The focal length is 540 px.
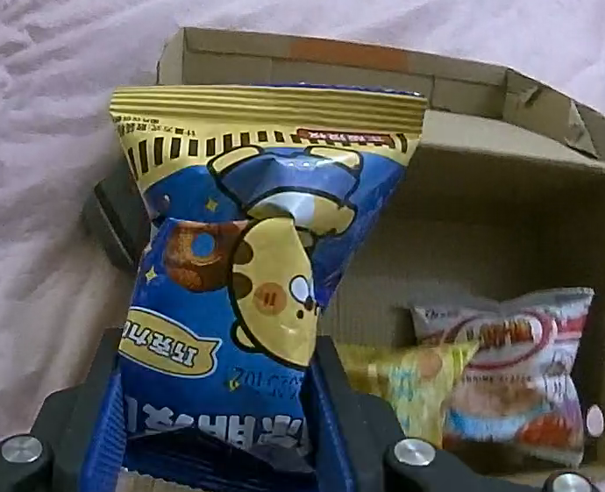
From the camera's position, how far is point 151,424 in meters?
0.100

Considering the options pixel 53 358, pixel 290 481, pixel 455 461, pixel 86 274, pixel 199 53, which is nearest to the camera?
pixel 455 461

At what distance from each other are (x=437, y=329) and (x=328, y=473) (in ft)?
0.811

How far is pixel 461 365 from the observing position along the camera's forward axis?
27.7cm

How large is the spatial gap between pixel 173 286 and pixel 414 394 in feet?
0.655

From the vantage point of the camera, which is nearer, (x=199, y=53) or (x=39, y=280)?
(x=39, y=280)

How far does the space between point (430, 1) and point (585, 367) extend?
48.8 cm

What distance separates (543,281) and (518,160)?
0.131 meters

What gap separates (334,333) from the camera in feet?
1.102

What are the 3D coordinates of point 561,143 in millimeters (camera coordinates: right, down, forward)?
(195, -72, 365)

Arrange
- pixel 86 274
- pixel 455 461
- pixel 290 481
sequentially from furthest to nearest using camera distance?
1. pixel 86 274
2. pixel 290 481
3. pixel 455 461

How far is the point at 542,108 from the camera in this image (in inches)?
15.55

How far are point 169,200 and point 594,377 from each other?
0.312 m

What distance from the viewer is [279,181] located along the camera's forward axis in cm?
10.8

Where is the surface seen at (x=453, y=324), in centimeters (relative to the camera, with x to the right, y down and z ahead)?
(9.3, 4.8, 31.9)

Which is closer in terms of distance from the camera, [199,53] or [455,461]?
[455,461]

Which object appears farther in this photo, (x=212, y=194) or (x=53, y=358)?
(x=53, y=358)

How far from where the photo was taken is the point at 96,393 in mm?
90

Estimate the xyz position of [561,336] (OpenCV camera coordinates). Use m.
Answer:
(0.154, 0.054, 0.290)

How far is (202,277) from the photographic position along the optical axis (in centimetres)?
10.4

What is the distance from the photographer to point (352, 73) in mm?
424

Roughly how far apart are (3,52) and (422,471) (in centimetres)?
44.3

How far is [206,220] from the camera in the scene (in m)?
0.107
